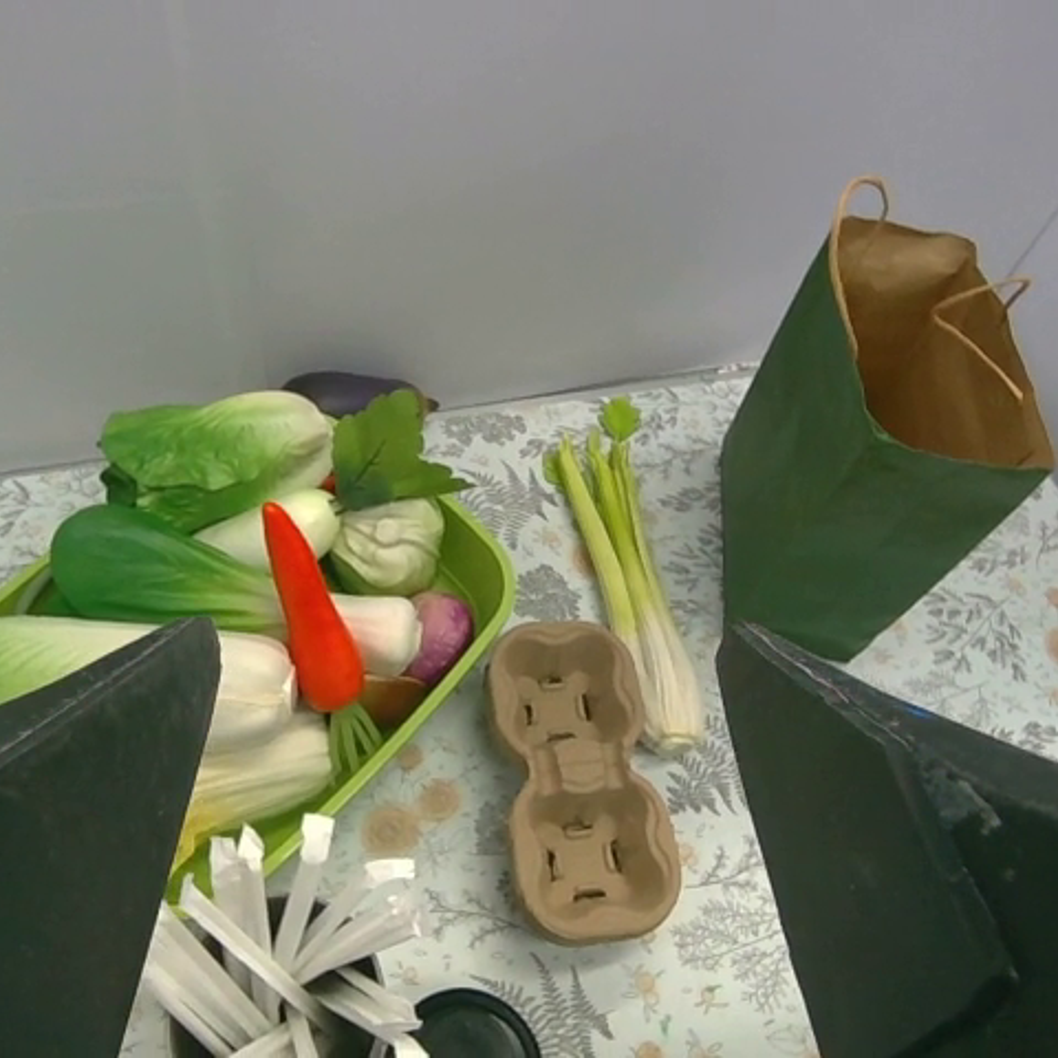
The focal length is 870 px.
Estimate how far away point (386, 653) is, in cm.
57.2
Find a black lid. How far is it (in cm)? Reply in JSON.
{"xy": [466, 1023], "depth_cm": 51.5}
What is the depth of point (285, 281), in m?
0.680
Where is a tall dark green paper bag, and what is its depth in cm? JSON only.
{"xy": [814, 479], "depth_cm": 58.1}
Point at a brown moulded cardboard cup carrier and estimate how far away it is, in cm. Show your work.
Pixel: (589, 825)
Edge pixels: (562, 622), (606, 940)
Span in the image = √((606 - 562)² + (940 - 622)²) = 321 px
Real span ≈ 21.4 cm
Distance = focal length · real span / span in the image = 870 · 21.4 / 321 = 58.0 cm
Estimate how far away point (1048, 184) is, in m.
0.829
